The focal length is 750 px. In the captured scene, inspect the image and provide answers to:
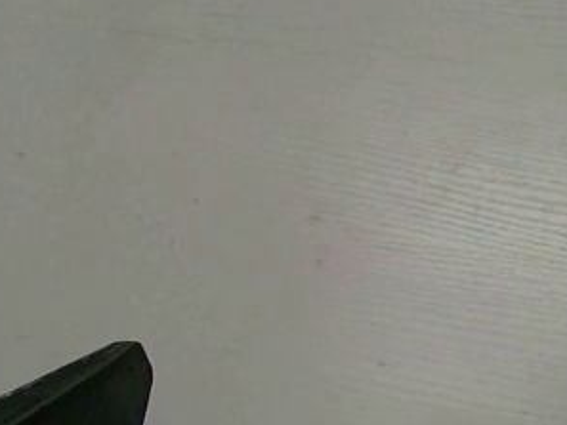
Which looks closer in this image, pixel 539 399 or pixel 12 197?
pixel 539 399

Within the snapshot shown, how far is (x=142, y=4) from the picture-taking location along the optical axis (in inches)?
17.39

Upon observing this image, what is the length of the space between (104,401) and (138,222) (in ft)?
0.893

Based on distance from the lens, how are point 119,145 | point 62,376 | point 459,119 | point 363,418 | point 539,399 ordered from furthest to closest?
point 119,145, point 459,119, point 363,418, point 539,399, point 62,376

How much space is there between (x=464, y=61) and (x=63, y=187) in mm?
223

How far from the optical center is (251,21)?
0.409 meters

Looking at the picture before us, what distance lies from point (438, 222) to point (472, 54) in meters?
0.083

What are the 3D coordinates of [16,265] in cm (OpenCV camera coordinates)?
(-14.1, 3.0, 42.5)

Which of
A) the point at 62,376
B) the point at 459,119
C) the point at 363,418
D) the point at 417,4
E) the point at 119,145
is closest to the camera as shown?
the point at 62,376

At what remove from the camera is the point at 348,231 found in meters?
0.352

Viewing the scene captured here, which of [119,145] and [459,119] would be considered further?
[119,145]

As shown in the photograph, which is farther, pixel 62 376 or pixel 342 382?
pixel 342 382

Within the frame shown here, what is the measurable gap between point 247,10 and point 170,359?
7.31 inches

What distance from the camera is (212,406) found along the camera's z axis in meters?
0.355

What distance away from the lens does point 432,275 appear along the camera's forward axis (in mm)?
329

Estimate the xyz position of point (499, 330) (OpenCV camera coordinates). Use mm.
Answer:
(92, 51, 310)

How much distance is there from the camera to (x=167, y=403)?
365mm

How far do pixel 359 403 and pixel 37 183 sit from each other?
222 mm

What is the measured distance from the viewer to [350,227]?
35.2cm

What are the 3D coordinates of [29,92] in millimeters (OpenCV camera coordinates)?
(-141, -66, 456)

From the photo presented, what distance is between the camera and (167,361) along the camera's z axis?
1.220ft

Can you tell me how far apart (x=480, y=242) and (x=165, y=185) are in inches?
6.59

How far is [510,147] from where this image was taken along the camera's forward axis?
0.331 m
